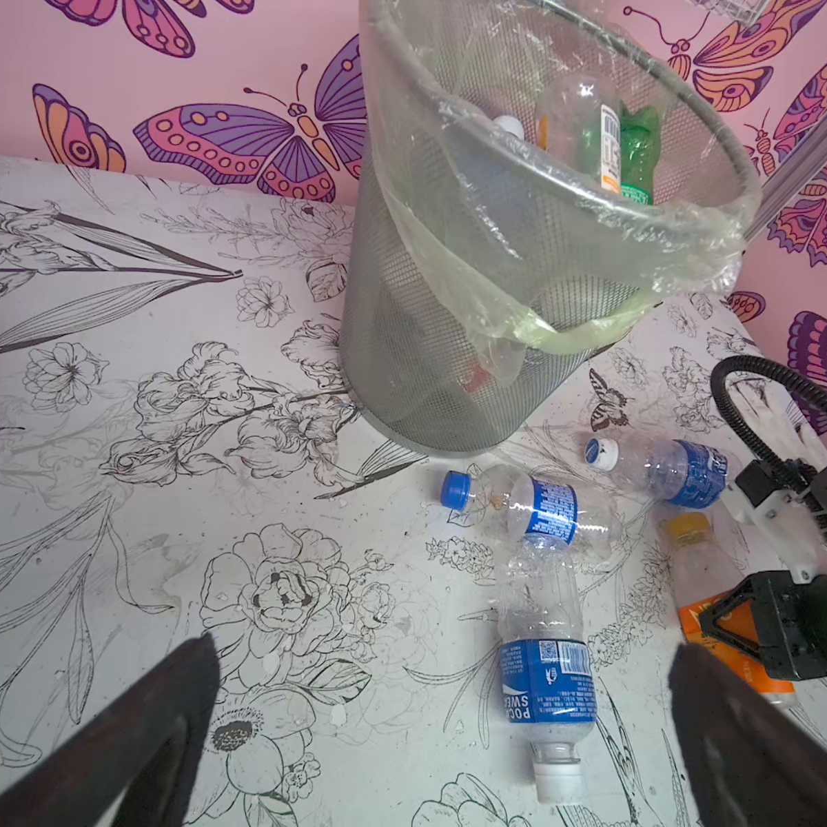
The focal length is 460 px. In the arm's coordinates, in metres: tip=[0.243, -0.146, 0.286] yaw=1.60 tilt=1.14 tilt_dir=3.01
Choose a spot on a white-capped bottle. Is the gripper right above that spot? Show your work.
White-capped bottle: at (547, 684)
Where the gripper would land: (307, 746)
Gap right in the image ~ 0.150 m
Gap up in the image ~ 0.032 m
Image right, in the arm's axes = (cos(yaw), sin(yaw)) = (cos(1.60), sin(1.60)) = (-0.029, 1.000)
Image up, in the arm's axes = (-sin(yaw), cos(yaw)) = (-1.000, -0.029)
Move = gap right * image right + gap up * image up = 0.150 * (-0.029, 1.000) + 0.032 * (-1.000, -0.029) = (-0.036, 0.149) m
New position = tip + move = (0.243, -0.146) + (-0.036, 0.149) = (0.207, 0.003) m
Length of the move = sqrt((-0.036)**2 + 0.149**2) = 0.153 m
Lined up (within 0.02 m)? 0.153 >= 0.02, so no
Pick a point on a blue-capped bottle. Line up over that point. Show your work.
Blue-capped bottle: at (681, 472)
Where the gripper would land: (307, 746)
Gap right in the image ~ 0.329 m
Gap up in the image ~ 0.216 m
Image right, in the arm's axes = (cos(yaw), sin(yaw)) = (cos(1.60), sin(1.60)) = (-0.029, 1.000)
Image up, in the arm's axes = (-sin(yaw), cos(yaw)) = (-1.000, -0.029)
Move = gap right * image right + gap up * image up = 0.329 * (-0.029, 1.000) + 0.216 * (-1.000, -0.029) = (-0.226, 0.323) m
New position = tip + move = (0.243, -0.146) + (-0.226, 0.323) = (0.017, 0.177) m
Length of the move = sqrt((-0.226)**2 + 0.323**2) = 0.394 m
Lined up already (within 0.02 m)? 0.394 >= 0.02, so no
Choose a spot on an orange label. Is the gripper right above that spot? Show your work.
Orange label: at (736, 621)
Where the gripper would land: (307, 746)
Gap right in the image ~ 0.335 m
Gap up in the image ~ 0.081 m
Image right, in the arm's axes = (cos(yaw), sin(yaw)) = (cos(1.60), sin(1.60)) = (-0.029, 1.000)
Image up, in the arm's axes = (-sin(yaw), cos(yaw)) = (-1.000, -0.029)
Move = gap right * image right + gap up * image up = 0.335 * (-0.029, 1.000) + 0.081 * (-1.000, -0.029) = (-0.091, 0.333) m
New position = tip + move = (0.243, -0.146) + (-0.091, 0.333) = (0.152, 0.187) m
Length of the move = sqrt((-0.091)**2 + 0.333**2) = 0.345 m
Lined up (within 0.02 m)? 0.345 >= 0.02, so no
